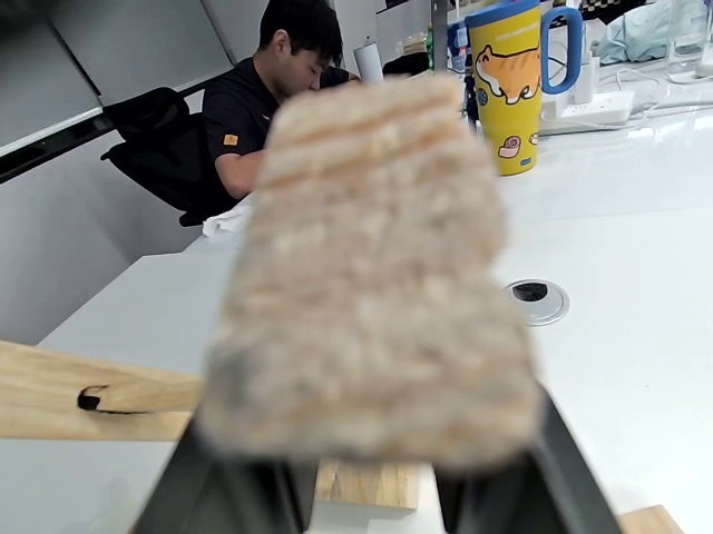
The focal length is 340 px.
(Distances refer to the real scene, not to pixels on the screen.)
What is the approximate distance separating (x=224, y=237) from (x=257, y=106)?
1.718 ft

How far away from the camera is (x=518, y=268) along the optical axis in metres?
0.34

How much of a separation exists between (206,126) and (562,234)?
896mm

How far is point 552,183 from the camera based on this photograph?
0.44m

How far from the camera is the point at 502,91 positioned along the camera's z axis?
0.43 meters

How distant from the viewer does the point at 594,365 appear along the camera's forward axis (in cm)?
24.4

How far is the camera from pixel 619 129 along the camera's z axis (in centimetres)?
49.7

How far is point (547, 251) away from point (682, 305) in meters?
0.12

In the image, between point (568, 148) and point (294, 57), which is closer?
point (568, 148)

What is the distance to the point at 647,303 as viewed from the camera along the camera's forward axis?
0.27m

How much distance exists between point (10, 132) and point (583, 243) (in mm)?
1908

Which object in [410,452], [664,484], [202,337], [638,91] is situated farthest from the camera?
[638,91]

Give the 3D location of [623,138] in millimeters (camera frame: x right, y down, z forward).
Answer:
(365, -201, 474)

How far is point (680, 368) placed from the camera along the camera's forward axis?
22.3cm

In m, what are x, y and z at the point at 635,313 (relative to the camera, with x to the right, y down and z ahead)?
(0.213, 0.025, 0.265)

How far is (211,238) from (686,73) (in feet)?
2.99

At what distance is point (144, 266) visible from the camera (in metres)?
0.68

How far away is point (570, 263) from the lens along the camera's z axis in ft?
1.07

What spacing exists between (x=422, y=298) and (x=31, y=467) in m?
0.49

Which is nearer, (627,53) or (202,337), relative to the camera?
(202,337)

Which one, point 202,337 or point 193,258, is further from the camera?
point 193,258

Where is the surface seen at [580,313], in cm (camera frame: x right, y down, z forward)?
(18.0, 2.6, 28.1)

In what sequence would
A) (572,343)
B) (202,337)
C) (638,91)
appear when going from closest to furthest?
(572,343) → (202,337) → (638,91)
